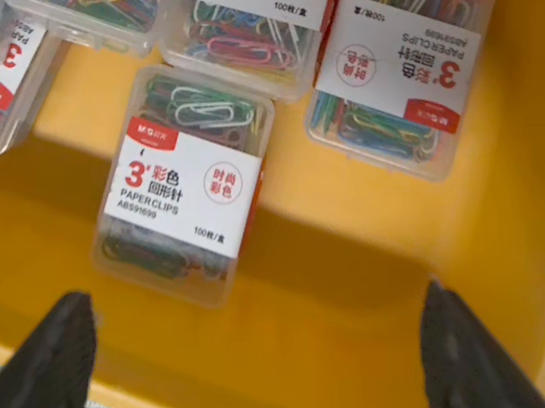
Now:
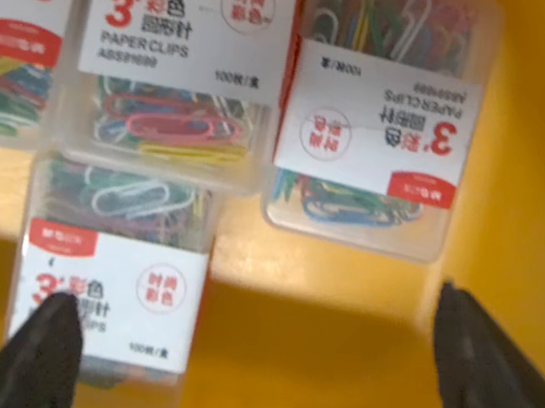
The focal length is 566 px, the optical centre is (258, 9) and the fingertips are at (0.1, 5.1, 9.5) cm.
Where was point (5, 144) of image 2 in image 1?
[126, 38]
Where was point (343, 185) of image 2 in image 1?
[369, 108]
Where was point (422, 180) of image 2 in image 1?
[432, 107]
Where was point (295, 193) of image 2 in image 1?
[332, 115]
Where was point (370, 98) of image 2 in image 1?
[391, 38]
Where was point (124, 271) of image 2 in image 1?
[196, 165]
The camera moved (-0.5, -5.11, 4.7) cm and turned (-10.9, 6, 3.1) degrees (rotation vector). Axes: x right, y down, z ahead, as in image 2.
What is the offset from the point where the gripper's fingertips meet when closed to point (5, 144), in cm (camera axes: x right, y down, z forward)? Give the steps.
Match in image 1: (126, 38)
Lens distortion: small
With the camera's turn undone = (126, 38) rotated by (10.9, -6, -3.1) degrees = (59, -62)
Disparity in y = -62 - 144 = -206 px
Pixels from centre = -62 - 9 = -71 px
Depth = (focal length * move down - pixels from centre * move ahead) / disparity = (566 * (-5.11) - (-71) * 4.7) / (-206) = (-2892.26 - (-333.7)) / (-206) = -2558.56 / (-206) = 12.4 cm
Right of the camera ~ -5.5 cm
Down from the camera ~ 2.8 cm
Offset = (right, down, depth) - fingertips = (-5.5, 2.8, 12.4) - (0.1, 5.1, 9.5) = (-5.6, -2.3, 2.9) cm
Between the fingers? no
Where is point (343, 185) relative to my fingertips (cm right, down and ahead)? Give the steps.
Match in image 1: (369, 108)
Lens distortion: small
With the camera's turn undone = (369, 108) rotated by (10.9, -6, -3.1) degrees = (309, -6)
Disparity in y = -6 - 185 = -191 px
Pixels from centre = -6 - 9 = -15 px
Depth = (focal length * move down - pixels from centre * move ahead) / disparity = (566 * (-5.11) - (-15) * 4.7) / (-191) = (-2892.26 - (-70.5)) / (-191) = -2821.76 / (-191) = 14.8 cm
Right of the camera ~ 2.2 cm
Down from the camera ~ 4.3 cm
Offset = (right, down, depth) - fingertips = (2.2, 4.3, 14.8) - (0.1, 5.1, 9.5) = (2.1, -0.8, 5.3) cm
Between the fingers? no
